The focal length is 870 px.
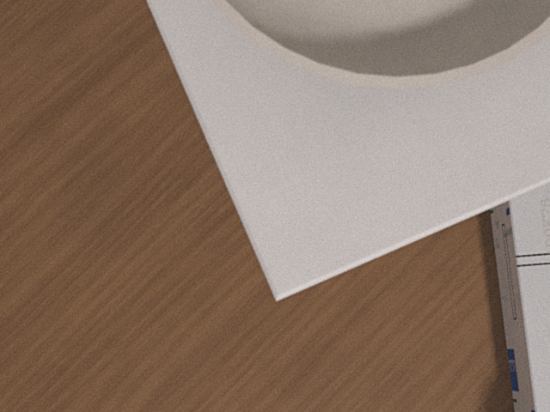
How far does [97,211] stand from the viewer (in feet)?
1.562

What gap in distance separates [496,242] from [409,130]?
254 millimetres

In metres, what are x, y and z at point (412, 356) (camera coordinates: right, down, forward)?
(0.073, 0.081, 0.464)

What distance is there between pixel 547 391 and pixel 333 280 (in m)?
0.122

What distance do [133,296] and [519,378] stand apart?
8.15 inches

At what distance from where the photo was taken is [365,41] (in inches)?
9.01

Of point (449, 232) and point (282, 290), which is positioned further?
point (449, 232)

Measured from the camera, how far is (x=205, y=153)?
48.2cm

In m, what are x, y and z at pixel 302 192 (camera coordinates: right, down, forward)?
(0.007, -0.004, 0.230)

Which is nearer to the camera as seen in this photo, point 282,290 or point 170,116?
point 282,290

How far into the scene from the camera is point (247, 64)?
9.29 inches

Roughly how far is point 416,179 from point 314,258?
0.035 metres

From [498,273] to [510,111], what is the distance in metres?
0.250

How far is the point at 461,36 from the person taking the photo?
0.743 ft

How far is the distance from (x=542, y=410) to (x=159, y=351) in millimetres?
198

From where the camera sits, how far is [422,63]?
220mm

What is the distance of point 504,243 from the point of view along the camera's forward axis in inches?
17.89

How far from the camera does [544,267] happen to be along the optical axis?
0.434 metres

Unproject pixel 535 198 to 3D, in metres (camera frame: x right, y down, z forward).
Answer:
(0.132, -0.004, 0.439)

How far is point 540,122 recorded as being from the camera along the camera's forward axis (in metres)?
0.234
